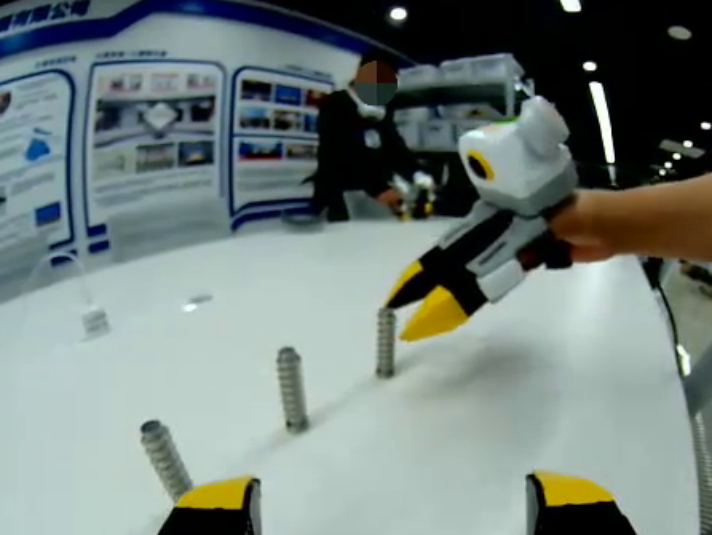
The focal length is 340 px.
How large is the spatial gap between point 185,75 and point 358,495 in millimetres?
2406

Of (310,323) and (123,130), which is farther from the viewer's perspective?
(123,130)

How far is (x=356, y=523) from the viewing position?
132 millimetres

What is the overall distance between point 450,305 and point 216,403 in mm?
191

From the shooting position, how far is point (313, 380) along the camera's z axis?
0.863 ft

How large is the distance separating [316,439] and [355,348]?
0.128 metres

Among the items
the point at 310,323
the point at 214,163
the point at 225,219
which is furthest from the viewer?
the point at 214,163

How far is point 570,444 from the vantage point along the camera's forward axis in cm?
16.8

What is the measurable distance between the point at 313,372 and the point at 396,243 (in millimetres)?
655

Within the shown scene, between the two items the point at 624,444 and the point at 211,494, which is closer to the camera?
the point at 211,494

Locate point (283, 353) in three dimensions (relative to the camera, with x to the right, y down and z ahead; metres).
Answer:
(-0.043, 0.050, 0.193)

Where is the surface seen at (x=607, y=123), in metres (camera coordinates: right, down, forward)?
(3.378, -2.202, 3.478)

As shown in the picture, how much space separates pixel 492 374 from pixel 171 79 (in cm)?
234.7

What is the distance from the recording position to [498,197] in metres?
0.241

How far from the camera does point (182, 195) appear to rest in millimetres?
1960

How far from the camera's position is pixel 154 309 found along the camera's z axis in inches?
17.26

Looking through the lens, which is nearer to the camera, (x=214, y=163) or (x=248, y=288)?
(x=248, y=288)

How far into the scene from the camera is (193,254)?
0.838 m

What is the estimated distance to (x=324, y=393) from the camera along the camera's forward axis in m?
0.245

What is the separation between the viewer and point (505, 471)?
0.156 meters

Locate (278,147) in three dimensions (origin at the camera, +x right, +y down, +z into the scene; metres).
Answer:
(-0.589, -0.915, 2.416)

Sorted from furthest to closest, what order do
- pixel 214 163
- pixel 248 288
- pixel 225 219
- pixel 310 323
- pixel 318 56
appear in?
1. pixel 318 56
2. pixel 214 163
3. pixel 225 219
4. pixel 248 288
5. pixel 310 323

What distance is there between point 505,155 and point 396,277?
37.5 centimetres
